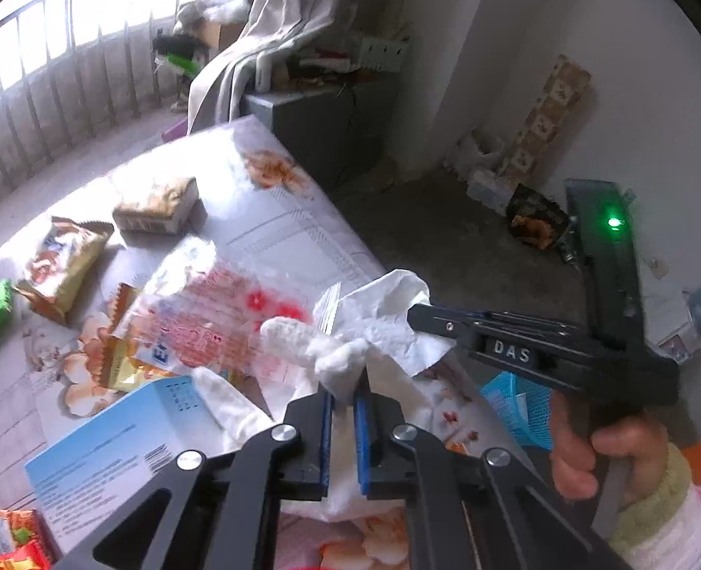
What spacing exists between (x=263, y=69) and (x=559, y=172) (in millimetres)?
1420

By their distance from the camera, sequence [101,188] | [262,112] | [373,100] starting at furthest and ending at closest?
1. [373,100]
2. [262,112]
3. [101,188]

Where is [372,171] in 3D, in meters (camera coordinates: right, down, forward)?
(0.089, -0.456, 1.157)

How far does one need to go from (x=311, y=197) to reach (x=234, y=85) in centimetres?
55.4

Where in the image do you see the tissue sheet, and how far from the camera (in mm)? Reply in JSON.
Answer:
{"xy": [386, 316], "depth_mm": 193}

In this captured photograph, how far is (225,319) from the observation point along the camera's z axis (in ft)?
0.52

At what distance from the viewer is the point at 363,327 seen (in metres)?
0.19

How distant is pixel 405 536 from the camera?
135 millimetres

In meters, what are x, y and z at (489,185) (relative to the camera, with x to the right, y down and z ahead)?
(0.613, -0.443, 1.188)

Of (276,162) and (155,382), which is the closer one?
(155,382)

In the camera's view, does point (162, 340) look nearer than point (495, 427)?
Yes

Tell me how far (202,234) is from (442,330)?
20.3 cm

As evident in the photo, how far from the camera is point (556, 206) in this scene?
1022 mm

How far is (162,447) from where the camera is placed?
4.35 inches

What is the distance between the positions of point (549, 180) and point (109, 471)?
1.77 meters

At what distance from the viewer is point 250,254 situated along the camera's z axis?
231 millimetres

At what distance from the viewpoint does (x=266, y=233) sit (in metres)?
0.25

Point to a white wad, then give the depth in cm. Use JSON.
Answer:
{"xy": [337, 365], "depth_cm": 10.1}

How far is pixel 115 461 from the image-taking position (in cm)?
9.8
